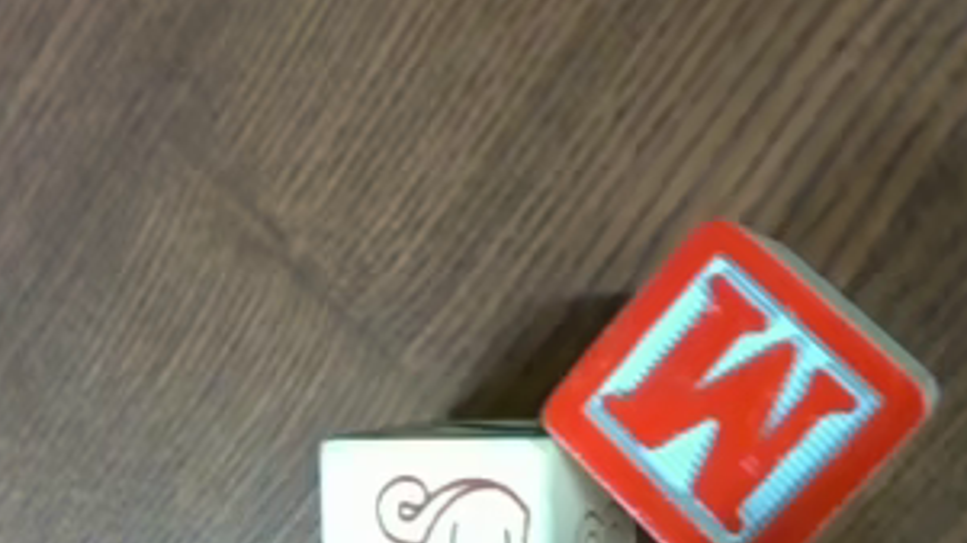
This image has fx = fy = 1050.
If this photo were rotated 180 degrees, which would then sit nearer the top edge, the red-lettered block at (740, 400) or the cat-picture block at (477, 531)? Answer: the cat-picture block
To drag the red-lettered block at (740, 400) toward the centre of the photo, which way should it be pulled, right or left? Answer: left
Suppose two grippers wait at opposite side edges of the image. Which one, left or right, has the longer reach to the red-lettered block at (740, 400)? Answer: left
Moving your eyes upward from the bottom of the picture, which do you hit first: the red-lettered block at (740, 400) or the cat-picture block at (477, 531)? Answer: the cat-picture block
